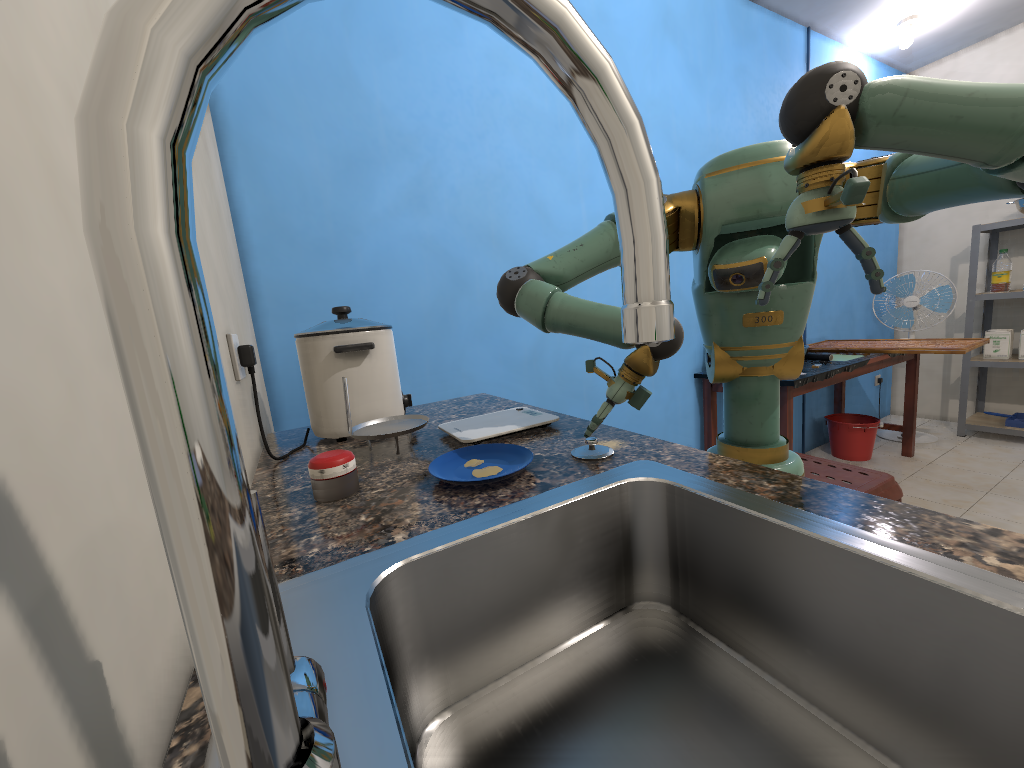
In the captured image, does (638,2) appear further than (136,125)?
Yes

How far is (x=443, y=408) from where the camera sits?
112.8cm

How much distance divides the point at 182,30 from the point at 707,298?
744 mm

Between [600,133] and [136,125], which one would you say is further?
[600,133]

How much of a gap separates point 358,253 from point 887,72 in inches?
160.80

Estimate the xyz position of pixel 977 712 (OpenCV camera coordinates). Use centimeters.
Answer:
(33.2, 23.4, 28.4)

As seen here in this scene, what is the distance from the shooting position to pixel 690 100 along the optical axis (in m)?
1.998

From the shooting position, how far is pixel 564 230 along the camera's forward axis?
1.710 m

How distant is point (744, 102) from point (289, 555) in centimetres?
290.8

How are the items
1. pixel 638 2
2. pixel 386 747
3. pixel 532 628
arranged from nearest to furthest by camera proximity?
pixel 386 747, pixel 532 628, pixel 638 2

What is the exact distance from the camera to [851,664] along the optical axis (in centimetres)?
35.0

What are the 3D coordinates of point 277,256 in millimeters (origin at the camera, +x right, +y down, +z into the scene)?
(-721, -392, 1222)

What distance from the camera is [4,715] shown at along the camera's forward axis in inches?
5.16

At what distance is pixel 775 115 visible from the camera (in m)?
2.336

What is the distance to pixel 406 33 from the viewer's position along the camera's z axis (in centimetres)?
134.1

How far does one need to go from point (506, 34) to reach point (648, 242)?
0.101 m

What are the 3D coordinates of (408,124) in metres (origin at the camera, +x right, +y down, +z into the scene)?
(-0.356, -0.893, 1.370)

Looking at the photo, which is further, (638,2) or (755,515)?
(638,2)

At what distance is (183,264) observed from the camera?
0.354ft

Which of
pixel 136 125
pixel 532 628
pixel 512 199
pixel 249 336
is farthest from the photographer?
pixel 512 199

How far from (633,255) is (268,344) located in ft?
4.338

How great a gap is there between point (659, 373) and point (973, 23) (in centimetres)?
315.3

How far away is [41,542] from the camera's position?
6.39 inches
